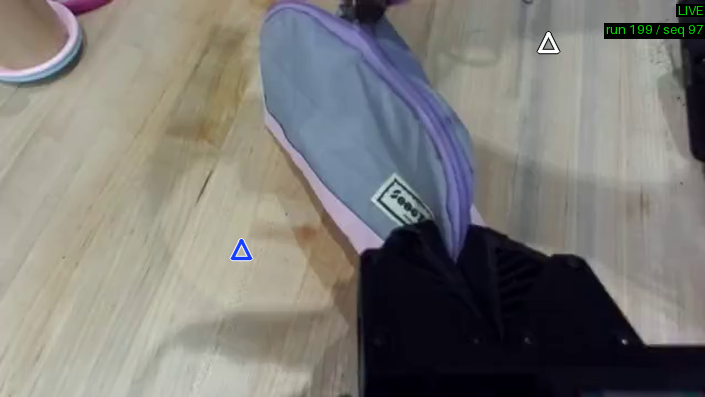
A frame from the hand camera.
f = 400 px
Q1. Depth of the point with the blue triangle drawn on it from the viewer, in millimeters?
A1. Approx. 284 millimetres

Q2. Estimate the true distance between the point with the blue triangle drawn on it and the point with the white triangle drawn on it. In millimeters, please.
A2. Approx. 340 millimetres

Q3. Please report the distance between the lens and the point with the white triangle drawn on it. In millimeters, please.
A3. Approx. 384 millimetres

